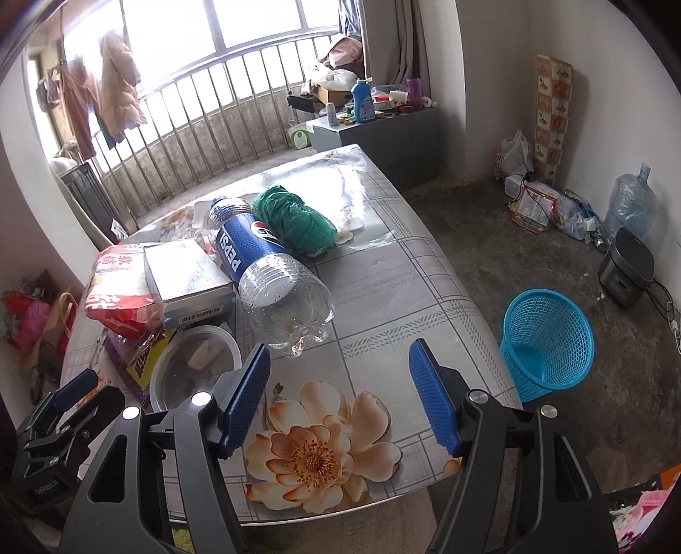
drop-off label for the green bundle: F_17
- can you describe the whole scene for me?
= a cluttered table stands in a bright room with a concrete floor, with a soda bottle, bags and boxes piled on its left side. behind it are big windows with a metal railing and some clothes hanging up. more odds and ends sit along the right wall, and black gripper fingers with blue pads reach in from the bottom.
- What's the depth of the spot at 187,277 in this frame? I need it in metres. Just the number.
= 0.217
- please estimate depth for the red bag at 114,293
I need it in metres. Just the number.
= 0.207
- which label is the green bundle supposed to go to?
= the green bundle should go to F_17.
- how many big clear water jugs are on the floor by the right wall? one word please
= one
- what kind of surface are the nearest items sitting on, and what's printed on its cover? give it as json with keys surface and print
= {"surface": "table", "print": "large flower"}
